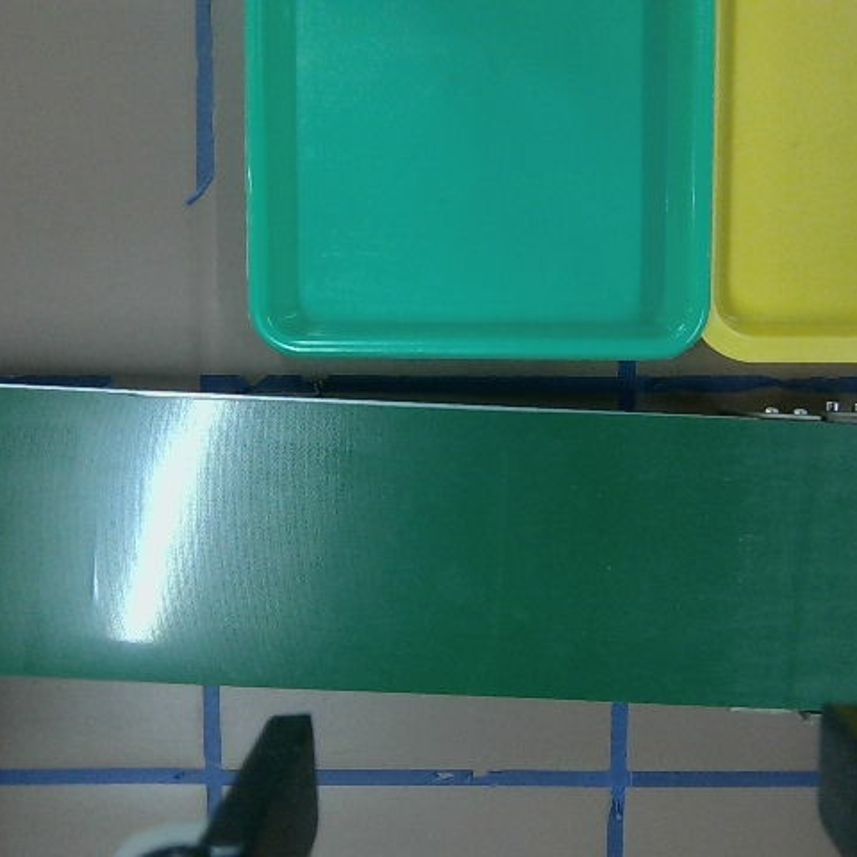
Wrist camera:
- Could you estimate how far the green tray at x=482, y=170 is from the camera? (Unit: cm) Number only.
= 46.9
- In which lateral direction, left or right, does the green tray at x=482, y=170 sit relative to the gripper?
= left
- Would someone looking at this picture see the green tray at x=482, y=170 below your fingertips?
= no
